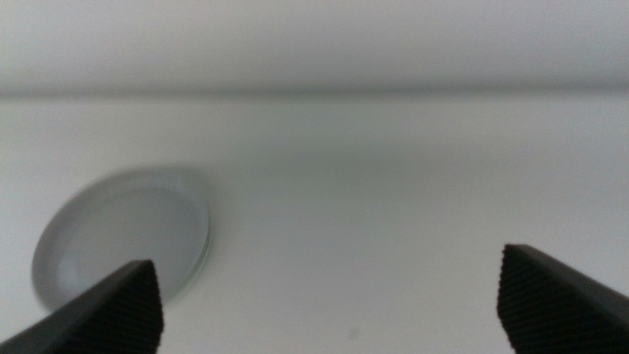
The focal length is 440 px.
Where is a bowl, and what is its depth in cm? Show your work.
Pixel: (117, 241)
Endpoints: (38, 244), (209, 230)
Span in the image = sqrt((209 - 38)^2 + (244 - 230)^2) = 172 px
True span: about 19.4 cm
Distance = focal length * true span / span in the image = 440 * 19.4 / 172 = 49.6 cm
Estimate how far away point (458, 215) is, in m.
0.490
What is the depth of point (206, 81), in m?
0.705
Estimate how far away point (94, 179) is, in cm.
56.9
